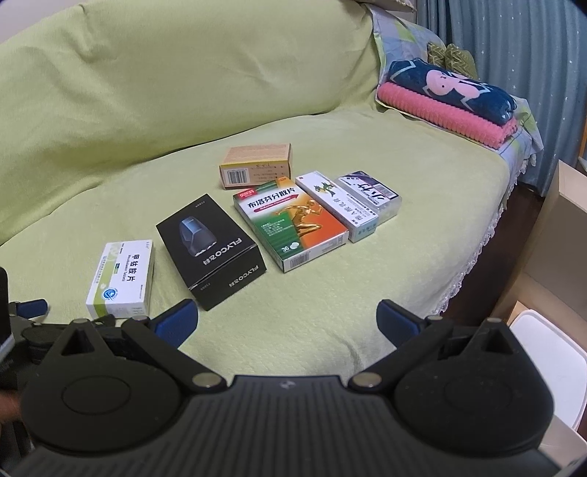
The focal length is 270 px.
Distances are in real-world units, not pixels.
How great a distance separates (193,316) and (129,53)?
618 millimetres

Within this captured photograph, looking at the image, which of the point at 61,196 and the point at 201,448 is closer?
the point at 201,448

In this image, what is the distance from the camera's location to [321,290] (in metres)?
0.277

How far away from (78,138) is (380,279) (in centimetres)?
63.0

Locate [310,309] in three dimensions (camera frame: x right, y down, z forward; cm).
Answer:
(2.4, 7.3, 26.2)

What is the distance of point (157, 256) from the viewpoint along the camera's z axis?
1.086 feet

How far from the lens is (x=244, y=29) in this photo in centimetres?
54.8

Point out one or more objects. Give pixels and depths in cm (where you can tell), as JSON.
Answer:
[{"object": "black FLYCO box", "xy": [211, 250], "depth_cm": 26.4}, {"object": "white narrow box", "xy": [338, 206], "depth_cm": 32.8}, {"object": "white bin", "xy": [550, 363]}, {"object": "tan box", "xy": [257, 165], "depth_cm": 39.5}, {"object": "clear-wrapped pack", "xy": [371, 193]}, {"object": "green-covered sofa seat", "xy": [330, 312], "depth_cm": 25.9}]

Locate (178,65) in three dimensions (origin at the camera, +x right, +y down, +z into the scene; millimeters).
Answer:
(-251, -390, 509)

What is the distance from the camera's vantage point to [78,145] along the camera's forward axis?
0.445 meters

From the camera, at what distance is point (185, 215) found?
31.5 cm

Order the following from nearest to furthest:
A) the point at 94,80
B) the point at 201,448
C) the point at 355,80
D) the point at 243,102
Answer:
1. the point at 201,448
2. the point at 94,80
3. the point at 243,102
4. the point at 355,80

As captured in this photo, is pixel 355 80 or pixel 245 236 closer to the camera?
pixel 245 236

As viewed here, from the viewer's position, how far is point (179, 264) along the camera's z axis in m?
0.260

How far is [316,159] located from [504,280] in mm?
845

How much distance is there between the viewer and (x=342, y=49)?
0.756 m

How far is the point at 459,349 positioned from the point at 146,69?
683mm

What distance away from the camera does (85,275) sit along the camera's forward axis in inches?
11.66
